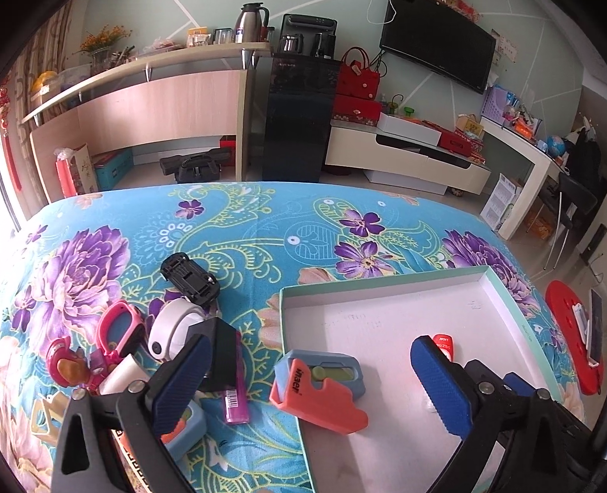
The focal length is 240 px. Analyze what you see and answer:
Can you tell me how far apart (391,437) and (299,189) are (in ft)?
1.149

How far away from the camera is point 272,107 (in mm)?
1007

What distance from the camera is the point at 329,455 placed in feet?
0.403

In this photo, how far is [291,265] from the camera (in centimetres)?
26.3

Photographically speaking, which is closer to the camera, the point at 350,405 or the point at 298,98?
the point at 350,405

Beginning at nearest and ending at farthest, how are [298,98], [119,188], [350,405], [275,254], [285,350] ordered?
[350,405] → [285,350] → [275,254] → [298,98] → [119,188]

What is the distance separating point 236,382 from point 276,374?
0.142ft

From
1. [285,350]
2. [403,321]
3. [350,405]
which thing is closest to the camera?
[350,405]

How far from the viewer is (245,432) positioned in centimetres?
13.3

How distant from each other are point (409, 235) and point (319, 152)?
3.266 ft

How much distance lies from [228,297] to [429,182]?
162.4cm

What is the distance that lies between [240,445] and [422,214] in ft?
1.348

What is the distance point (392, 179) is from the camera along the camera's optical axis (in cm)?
143.8

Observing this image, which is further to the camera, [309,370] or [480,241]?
[480,241]

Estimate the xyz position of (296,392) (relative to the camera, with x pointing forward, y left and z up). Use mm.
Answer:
(117, 4, -82)

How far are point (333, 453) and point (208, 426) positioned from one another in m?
0.096

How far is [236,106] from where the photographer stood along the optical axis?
111.4cm

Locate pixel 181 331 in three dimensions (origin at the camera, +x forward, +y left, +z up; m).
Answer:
(0.170, 0.101, -0.068)

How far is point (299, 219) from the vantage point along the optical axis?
0.321 m

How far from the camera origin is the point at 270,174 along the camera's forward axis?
1246mm

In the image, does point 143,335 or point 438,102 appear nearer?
point 143,335

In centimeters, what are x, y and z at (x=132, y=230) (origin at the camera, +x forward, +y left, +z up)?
(27.1, 23.7, 2.7)

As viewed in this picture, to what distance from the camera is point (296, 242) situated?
289mm
